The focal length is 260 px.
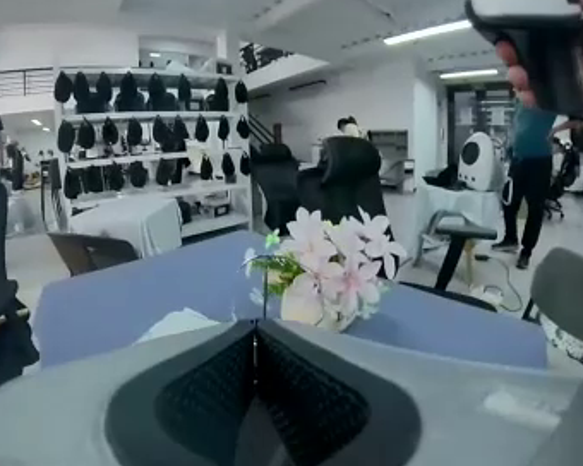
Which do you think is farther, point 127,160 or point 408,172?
point 408,172

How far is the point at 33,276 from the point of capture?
5.532ft

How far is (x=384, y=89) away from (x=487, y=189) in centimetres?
420.5

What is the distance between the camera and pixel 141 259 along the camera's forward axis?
2.096 ft

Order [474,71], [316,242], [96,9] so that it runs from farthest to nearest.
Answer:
1. [474,71]
2. [96,9]
3. [316,242]

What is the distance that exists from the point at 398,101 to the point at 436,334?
562.6 centimetres

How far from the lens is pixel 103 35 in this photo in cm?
470.3

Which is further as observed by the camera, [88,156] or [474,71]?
[474,71]

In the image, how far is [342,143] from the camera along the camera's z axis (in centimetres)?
90.4

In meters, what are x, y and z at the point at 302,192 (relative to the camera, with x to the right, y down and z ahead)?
(0.038, -0.132, 0.845)

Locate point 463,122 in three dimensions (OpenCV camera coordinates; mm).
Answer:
(4791, -2832, 6105)

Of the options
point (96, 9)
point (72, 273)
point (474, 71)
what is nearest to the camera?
point (72, 273)

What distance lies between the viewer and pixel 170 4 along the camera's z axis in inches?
83.86

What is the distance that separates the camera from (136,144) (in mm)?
2019

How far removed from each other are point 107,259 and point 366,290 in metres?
1.524

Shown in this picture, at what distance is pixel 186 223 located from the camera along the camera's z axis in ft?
9.526

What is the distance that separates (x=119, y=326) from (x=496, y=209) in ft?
7.465

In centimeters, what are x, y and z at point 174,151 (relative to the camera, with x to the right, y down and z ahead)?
(-118.3, -81.0, 235.0)

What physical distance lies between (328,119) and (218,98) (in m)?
3.836

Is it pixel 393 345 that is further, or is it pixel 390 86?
pixel 390 86

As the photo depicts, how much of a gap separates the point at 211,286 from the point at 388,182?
5.534 metres

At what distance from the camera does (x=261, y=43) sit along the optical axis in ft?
10.575

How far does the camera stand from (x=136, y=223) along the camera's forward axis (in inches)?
57.46
